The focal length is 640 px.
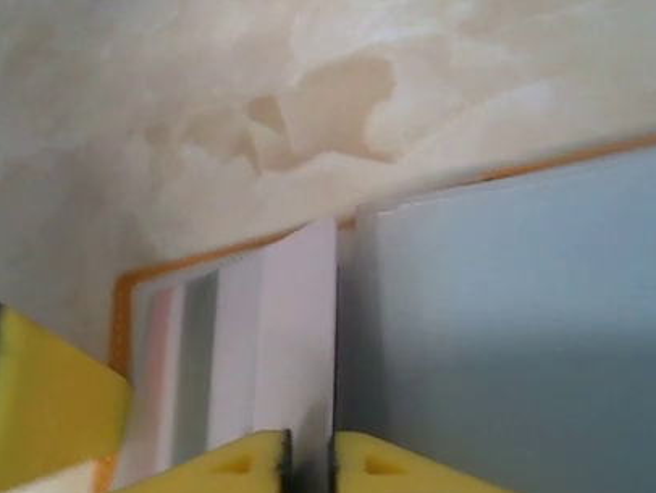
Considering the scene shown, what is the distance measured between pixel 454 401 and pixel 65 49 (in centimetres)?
17.6

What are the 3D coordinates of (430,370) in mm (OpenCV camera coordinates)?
(18, 22, 114)

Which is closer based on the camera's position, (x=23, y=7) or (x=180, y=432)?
(x=180, y=432)

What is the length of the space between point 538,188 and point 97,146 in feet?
0.425

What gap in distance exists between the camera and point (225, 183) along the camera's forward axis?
0.153 m

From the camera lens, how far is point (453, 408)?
11.0cm

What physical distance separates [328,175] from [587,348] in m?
0.063

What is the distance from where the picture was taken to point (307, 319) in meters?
0.107

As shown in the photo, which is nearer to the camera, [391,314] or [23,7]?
[391,314]

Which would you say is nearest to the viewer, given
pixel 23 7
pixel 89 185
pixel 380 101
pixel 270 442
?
pixel 270 442

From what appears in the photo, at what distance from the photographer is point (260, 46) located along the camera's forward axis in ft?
0.523

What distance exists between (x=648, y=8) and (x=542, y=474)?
8.1 cm

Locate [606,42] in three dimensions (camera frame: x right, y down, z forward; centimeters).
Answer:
(5.0, -3.6, 11.3)

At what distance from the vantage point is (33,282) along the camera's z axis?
0.606 feet

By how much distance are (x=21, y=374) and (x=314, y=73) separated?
0.293 ft

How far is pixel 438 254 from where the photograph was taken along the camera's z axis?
119 mm

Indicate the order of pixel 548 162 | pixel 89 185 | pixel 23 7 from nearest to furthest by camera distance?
pixel 548 162, pixel 89 185, pixel 23 7

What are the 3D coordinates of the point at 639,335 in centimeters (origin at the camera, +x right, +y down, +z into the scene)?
(4.7, 1.3, 9.8)

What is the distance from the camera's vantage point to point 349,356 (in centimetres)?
12.3

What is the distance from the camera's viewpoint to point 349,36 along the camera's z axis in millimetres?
145

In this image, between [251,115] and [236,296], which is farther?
[251,115]

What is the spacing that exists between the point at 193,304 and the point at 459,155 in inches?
2.49

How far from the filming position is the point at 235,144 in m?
0.155
